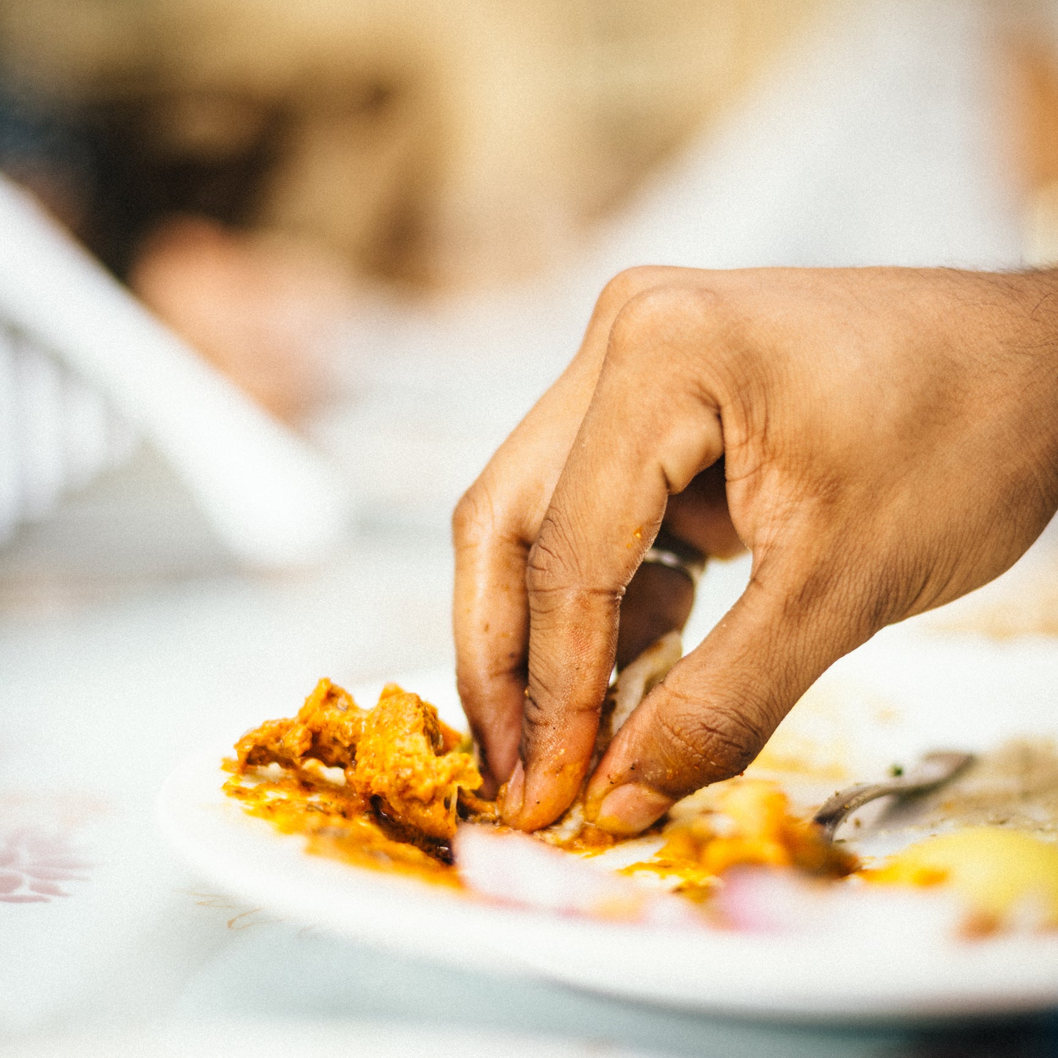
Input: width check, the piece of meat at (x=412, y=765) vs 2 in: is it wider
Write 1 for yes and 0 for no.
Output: 0
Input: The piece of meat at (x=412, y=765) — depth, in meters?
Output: 0.210 m.
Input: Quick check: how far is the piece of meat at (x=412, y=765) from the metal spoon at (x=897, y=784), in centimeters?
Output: 8.3 cm.
